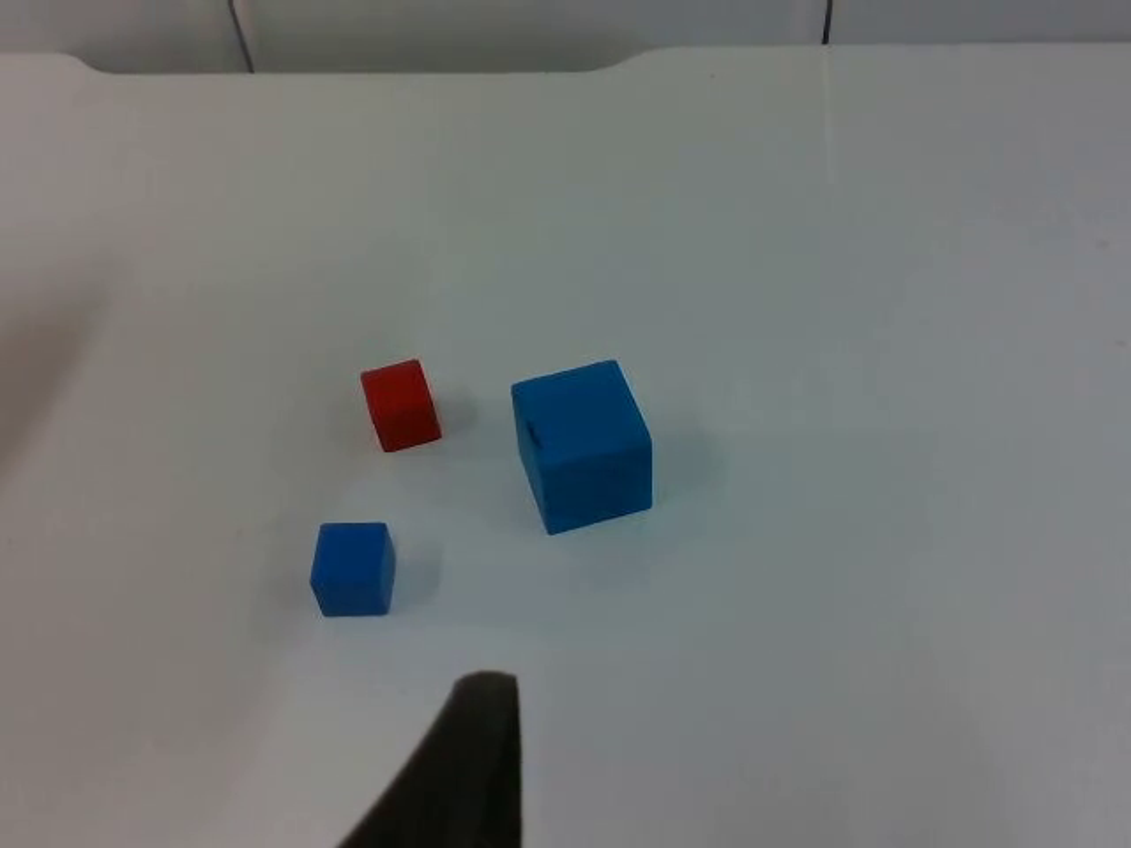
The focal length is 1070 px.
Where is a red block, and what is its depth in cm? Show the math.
Position in the image: (398, 398)
Edge pixels: (389, 366), (412, 446)
Apparent span = sqrt((412 - 389)**2 + (446 - 366)**2) = 83 px
Real span ~ 3.9 cm
Depth = focal length * real span / apparent span = 1070 * 3.9 / 83 = 50.3 cm
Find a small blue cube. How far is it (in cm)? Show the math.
Position in the image: (578, 423)
Edge pixels: (564, 372), (604, 518)
Apparent span = sqrt((604 - 564)**2 + (518 - 372)**2) = 151 px
Real span ~ 6.6 cm
Depth = focal length * real span / apparent span = 1070 * 6.6 / 151 = 46.8 cm
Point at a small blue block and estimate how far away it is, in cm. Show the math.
Position in the image: (356, 560)
Edge pixels: (353, 523), (353, 615)
Apparent span = 615 - 523 = 92 px
Real span ~ 3.8 cm
Depth = focal length * real span / apparent span = 1070 * 3.8 / 92 = 44.2 cm
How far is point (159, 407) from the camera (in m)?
0.54
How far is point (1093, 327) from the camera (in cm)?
53.3
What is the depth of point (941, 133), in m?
0.65
